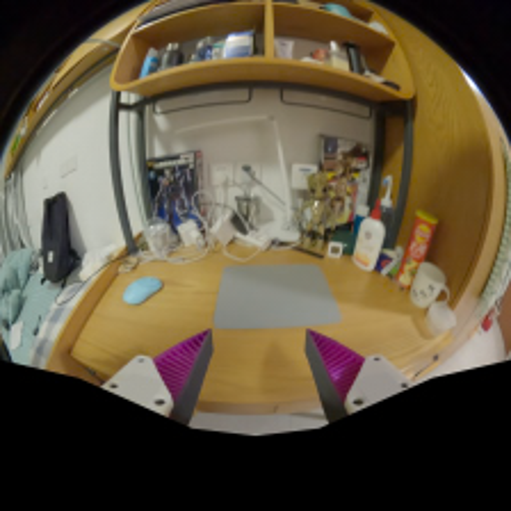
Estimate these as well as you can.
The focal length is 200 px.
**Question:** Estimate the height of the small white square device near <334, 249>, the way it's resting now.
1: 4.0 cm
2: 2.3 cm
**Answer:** 1

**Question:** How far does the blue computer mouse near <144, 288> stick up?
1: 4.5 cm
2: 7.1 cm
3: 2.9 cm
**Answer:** 3

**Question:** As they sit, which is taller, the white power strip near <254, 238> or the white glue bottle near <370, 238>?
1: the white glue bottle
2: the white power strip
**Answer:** 1

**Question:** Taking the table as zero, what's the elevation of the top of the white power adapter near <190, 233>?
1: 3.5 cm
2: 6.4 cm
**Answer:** 2

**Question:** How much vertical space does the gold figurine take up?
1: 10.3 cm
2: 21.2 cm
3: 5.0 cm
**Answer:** 2

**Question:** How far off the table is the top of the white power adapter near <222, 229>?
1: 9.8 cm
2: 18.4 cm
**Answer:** 1

